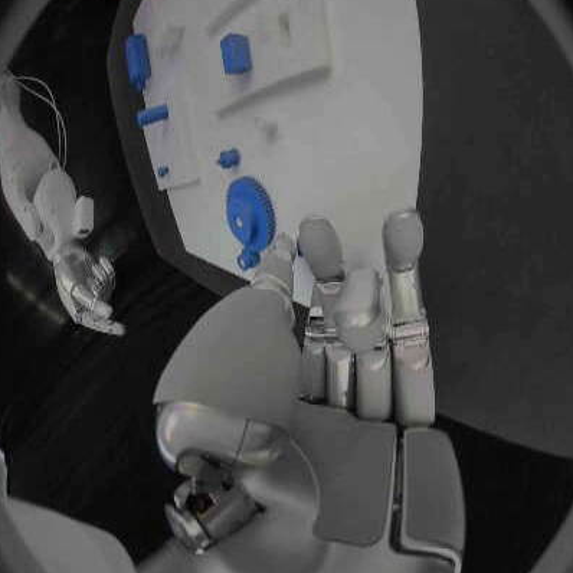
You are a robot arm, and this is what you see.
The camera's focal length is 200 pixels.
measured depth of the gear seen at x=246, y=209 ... 18.6 cm
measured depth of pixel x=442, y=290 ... 12.5 cm
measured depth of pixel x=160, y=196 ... 34.7 cm
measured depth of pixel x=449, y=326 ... 13.0 cm
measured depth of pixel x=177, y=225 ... 32.6 cm
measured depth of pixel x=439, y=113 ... 7.9 cm
